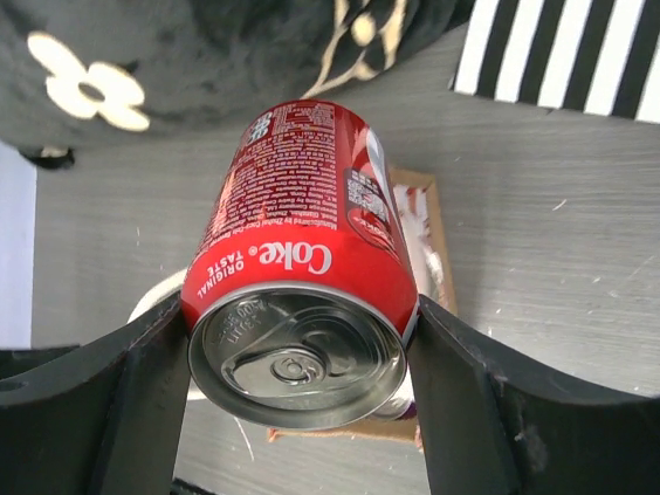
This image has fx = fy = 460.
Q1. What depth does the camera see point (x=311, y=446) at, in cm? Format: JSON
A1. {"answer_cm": 53.0}

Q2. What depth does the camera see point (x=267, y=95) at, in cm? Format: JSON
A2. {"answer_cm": 41.1}

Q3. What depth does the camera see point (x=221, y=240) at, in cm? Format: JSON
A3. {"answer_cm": 11.5}

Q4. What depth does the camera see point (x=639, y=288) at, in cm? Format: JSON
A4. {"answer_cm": 39.8}

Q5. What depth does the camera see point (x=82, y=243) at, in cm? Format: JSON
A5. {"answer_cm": 68.9}

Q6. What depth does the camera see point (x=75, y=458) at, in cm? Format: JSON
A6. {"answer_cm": 6.8}

